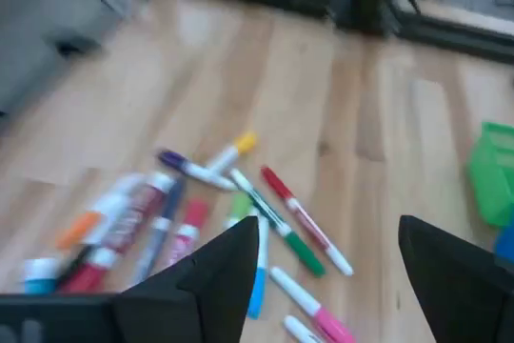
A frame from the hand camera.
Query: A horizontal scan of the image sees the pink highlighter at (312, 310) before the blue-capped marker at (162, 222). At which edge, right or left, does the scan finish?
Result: left
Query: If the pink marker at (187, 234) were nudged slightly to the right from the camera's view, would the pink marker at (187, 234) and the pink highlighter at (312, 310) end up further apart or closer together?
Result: closer together
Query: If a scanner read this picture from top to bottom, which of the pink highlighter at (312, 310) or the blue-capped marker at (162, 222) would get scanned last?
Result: the pink highlighter
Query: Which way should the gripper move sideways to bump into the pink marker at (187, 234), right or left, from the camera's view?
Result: left
